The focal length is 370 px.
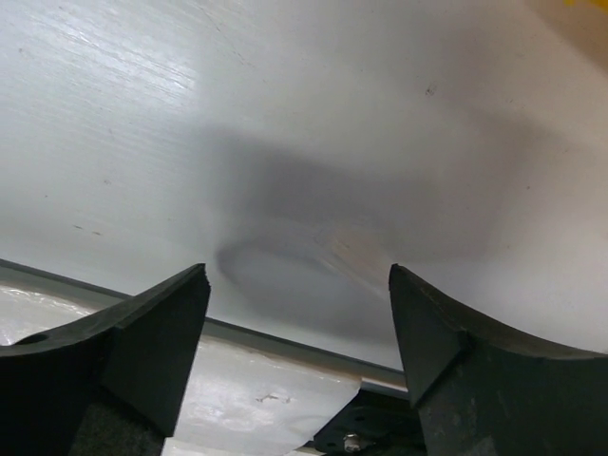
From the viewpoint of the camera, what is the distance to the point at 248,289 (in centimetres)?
16.8

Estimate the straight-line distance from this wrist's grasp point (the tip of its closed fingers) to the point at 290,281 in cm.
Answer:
1.7

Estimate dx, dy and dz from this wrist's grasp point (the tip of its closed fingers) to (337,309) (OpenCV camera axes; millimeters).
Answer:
(18, 20, 26)

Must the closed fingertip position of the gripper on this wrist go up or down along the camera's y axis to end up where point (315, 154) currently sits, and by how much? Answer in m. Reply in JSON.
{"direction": "up", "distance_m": 0.043}

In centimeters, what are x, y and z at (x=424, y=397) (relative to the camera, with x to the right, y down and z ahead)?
(3.1, 4.7, 10.2)

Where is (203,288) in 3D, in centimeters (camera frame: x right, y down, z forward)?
(-4.1, 2.4, 14.1)

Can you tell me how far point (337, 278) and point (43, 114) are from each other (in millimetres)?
123

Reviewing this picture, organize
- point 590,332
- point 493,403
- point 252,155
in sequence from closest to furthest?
point 493,403, point 252,155, point 590,332

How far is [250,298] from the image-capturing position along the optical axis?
0.172 m

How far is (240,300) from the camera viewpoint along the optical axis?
0.173 metres

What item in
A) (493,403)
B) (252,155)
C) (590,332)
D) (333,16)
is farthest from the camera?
(590,332)

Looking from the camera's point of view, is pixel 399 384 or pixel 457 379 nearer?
pixel 457 379

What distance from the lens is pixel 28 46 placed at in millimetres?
107

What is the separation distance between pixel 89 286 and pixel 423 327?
149 mm

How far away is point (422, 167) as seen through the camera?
0.129 m

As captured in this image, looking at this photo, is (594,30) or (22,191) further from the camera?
(22,191)

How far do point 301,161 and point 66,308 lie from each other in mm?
134

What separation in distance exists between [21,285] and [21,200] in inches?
1.87

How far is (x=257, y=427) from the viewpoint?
0.797 feet

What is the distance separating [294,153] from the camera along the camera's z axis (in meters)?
0.126

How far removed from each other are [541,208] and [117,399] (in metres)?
0.147

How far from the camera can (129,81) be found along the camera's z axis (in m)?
0.113

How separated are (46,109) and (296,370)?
16.1 cm

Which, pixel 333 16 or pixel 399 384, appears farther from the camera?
pixel 399 384

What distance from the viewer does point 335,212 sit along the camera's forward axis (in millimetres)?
141

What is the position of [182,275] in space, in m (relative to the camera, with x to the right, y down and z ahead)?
(-0.044, 0.017, 0.126)

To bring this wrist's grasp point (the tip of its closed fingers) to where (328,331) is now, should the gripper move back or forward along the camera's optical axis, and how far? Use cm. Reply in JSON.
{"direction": "forward", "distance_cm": 3.6}
